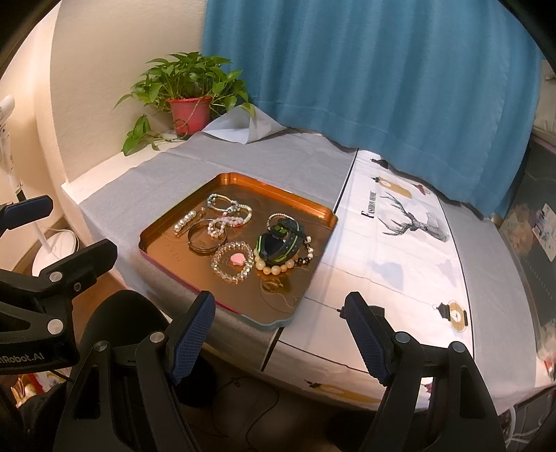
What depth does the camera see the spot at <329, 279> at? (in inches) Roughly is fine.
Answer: 11 inches
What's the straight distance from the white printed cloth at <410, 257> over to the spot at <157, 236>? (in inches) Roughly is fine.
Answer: 17 inches
